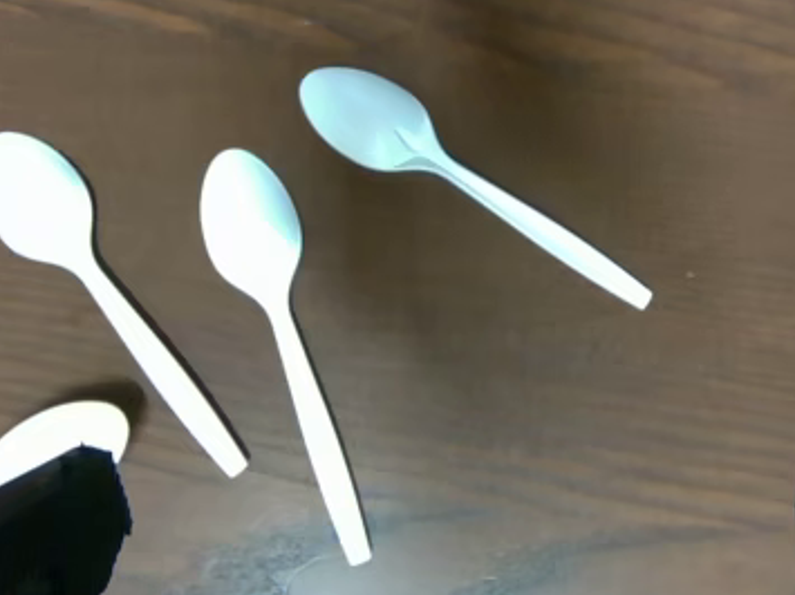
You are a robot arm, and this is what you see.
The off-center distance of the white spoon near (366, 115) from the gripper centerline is 4 cm left.
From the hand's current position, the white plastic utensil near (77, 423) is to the left.
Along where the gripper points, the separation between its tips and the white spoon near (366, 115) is 22 cm.
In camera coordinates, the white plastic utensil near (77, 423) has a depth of 27 cm.
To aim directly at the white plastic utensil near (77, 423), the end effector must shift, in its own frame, down.
